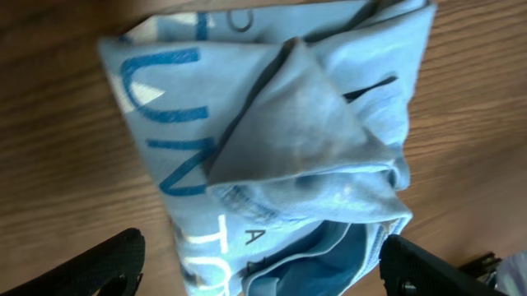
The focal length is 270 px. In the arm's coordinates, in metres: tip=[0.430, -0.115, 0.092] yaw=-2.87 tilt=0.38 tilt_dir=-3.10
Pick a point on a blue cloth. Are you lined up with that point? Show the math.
Blue cloth: pixel (264, 91)
Going straight down, the gripper lands at: (237, 189)
Error right in the image ≈ 0.020 m
Error up in the image ≈ 0.037 m
Image right, in the arm's axes = (cos(yaw), sin(yaw)) = (cos(-2.87), sin(-2.87)) = (-0.963, -0.268)
Image up, in the arm's axes = (-sin(yaw), cos(yaw)) = (0.268, -0.963)
Move = error right · image right + error up · image up = 0.020 · (-0.963, -0.268) + 0.037 · (0.268, -0.963) = (-0.009, -0.041) m
Goal = tip + move = (0.430, -0.115) + (-0.009, -0.041) = (0.421, -0.156) m
Distance to move = √((-0.009)² + (-0.041)²) = 0.042 m
Lined up (within 0.02 m)? 0.042 ≥ 0.02, so no
